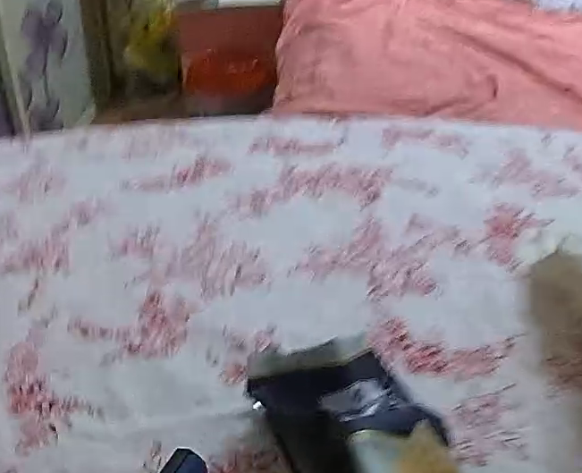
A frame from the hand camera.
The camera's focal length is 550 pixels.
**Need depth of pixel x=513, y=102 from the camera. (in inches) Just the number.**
42.7

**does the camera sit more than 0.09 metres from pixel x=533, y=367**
yes

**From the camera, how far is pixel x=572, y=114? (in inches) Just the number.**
41.5

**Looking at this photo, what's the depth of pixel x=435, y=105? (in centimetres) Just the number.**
101.6

